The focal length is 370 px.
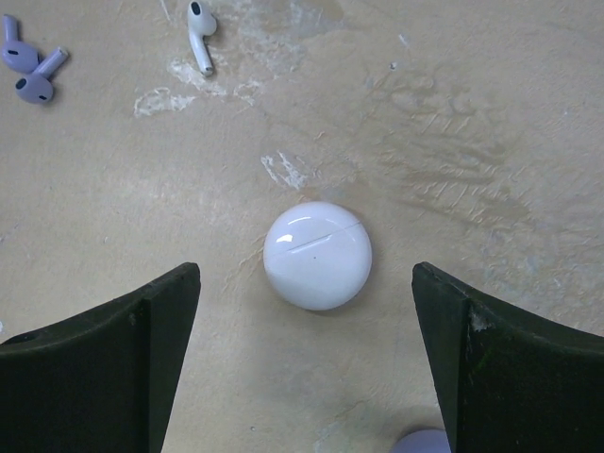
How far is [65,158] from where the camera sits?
19.7 centimetres

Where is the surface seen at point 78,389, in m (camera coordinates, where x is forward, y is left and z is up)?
(0.071, 0.045, -0.031)

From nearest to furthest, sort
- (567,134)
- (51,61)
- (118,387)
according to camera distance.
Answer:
(118,387), (567,134), (51,61)

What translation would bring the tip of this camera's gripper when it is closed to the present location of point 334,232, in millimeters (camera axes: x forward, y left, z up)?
(12, -13, 15)

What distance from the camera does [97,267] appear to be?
0.197m

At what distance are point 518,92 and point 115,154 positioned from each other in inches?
7.98

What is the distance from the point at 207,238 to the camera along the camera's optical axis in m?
0.189

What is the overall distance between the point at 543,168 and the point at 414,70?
0.248ft

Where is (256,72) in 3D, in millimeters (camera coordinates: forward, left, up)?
(185, 26, 80)

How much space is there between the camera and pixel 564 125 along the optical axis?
0.169 metres

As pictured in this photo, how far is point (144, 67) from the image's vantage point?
0.191 metres

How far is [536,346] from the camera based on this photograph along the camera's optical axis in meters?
0.069

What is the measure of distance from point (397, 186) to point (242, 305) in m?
0.097

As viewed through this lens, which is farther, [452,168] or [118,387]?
[452,168]

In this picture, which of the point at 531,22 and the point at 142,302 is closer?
the point at 142,302

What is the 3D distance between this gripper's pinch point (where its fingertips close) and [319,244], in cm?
1.7

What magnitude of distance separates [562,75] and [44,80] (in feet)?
0.835

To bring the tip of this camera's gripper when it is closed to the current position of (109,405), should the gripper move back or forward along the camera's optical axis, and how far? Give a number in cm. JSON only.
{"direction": "back", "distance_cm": 6.7}

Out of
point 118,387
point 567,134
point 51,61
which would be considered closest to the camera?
point 118,387

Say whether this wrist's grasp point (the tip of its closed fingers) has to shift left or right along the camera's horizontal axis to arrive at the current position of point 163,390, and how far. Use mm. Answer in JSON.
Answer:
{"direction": "left", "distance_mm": 43}

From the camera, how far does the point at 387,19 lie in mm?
177

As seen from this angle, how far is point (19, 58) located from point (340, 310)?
0.684 ft

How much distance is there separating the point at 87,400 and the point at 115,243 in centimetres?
13.7

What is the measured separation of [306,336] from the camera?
18.5 cm

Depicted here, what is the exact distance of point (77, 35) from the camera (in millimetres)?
195

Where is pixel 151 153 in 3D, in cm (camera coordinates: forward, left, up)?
(19.2, 8.2, 4.1)

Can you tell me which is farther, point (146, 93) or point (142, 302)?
point (146, 93)
